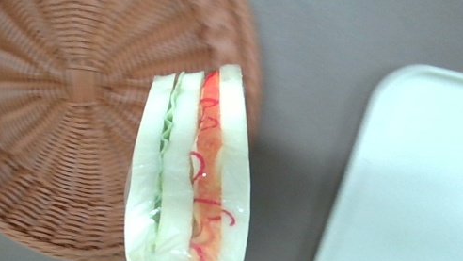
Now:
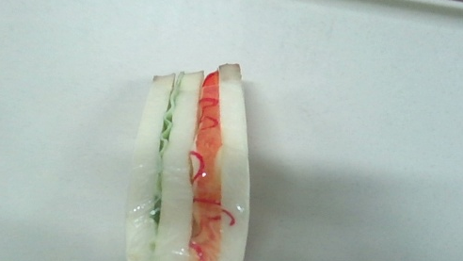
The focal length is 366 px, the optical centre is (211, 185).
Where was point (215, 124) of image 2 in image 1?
moved
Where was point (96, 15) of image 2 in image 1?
out of view
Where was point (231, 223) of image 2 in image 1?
moved
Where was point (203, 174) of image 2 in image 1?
moved
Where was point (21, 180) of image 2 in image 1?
[389, 236]
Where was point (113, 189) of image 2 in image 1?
out of view
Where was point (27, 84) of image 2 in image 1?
[420, 170]
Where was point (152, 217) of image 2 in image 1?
moved
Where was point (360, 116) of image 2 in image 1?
out of view
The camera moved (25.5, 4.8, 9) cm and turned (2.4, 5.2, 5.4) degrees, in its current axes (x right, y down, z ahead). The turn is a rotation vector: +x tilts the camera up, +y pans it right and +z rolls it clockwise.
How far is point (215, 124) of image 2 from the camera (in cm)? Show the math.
Same point in image 1: it moved, so can't triangulate
Depth ≈ 16.2 cm
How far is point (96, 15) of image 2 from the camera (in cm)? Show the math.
Same point in image 1: out of view, so can't triangulate
Depth ≈ 21.0 cm
